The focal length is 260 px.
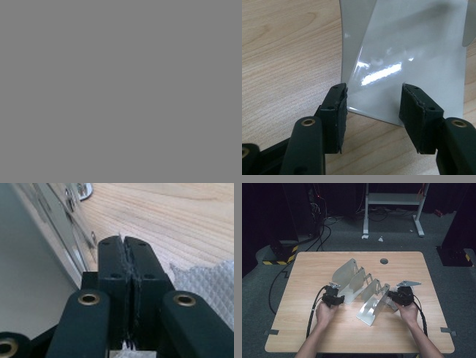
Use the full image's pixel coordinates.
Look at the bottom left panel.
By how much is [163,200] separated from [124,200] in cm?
3.3

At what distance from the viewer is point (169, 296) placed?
7.6cm

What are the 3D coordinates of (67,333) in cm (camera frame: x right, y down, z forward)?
(-1.1, 1.4, 6.0)

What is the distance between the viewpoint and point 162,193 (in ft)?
0.722

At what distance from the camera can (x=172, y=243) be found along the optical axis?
193 mm

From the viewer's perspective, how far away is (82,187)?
231mm

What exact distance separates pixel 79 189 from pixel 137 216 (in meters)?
0.061

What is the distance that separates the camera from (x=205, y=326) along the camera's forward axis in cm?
6.4

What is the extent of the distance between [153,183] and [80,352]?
7.88 inches

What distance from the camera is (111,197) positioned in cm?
22.6

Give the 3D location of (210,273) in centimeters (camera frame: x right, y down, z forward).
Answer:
(3.7, 0.1, 10.7)

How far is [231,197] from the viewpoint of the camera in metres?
0.206

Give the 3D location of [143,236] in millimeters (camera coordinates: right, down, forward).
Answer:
(20, -26, 200)

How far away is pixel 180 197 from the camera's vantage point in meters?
0.214

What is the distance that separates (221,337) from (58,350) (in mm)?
36

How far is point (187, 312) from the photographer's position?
0.069 m
